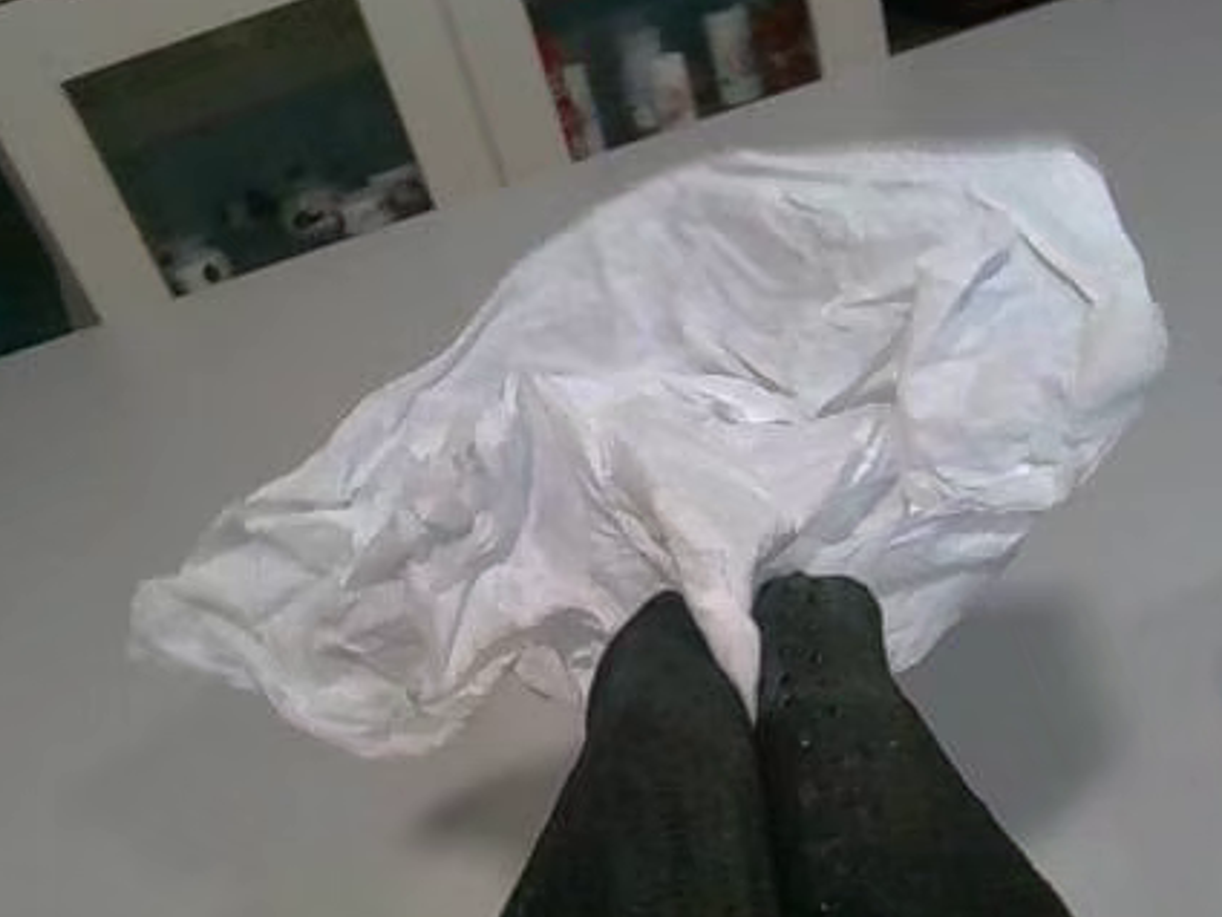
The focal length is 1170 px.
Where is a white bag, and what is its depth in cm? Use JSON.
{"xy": [845, 361], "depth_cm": 12.3}
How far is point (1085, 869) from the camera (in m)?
0.176
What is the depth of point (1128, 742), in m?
0.194
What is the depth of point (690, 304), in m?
0.131
